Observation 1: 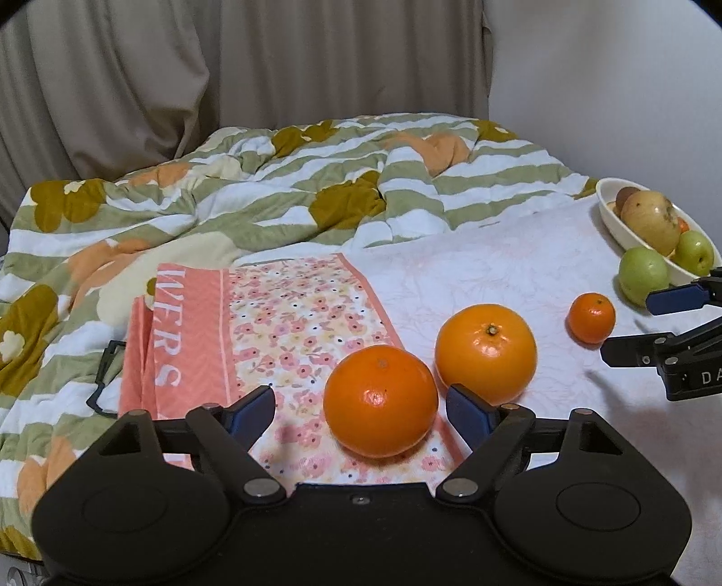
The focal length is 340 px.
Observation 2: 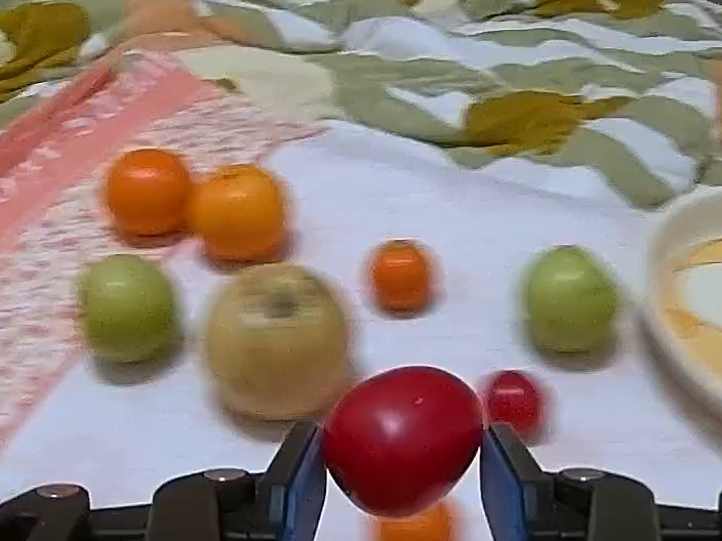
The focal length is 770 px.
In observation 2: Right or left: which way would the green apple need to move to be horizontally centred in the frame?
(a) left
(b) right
(a)
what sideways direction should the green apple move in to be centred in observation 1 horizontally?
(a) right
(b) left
(b)
